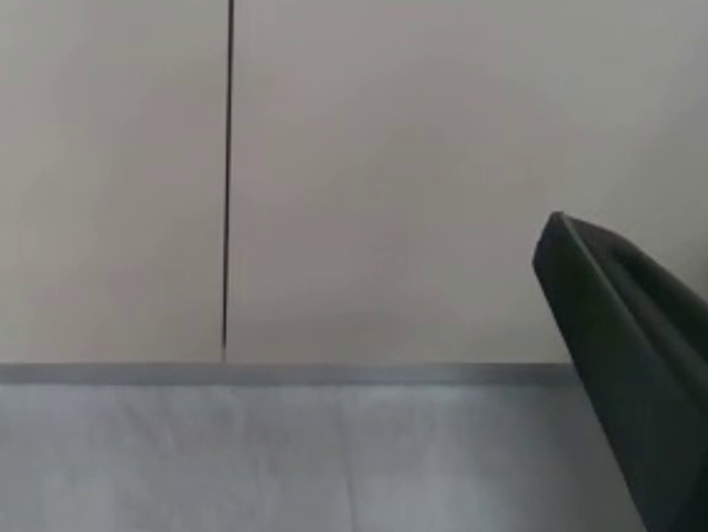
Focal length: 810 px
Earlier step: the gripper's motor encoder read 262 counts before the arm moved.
Pick the nearer of the spot at pixel 386,498 and the spot at pixel 495,70. -> the spot at pixel 495,70
What's the range from the camera to the spot at pixel 284,205? -> 56.4 centimeters
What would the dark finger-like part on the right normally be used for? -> It is normally used to grip and hold objects.
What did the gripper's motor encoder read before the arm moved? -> It read 262 counts.
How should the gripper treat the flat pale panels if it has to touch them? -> Press gently to avoid scratches.
Q: distance between the spot at pixel 383,11 and the cabinet doors located at 388,75? -> 4.5 centimeters
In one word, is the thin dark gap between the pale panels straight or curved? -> Straight
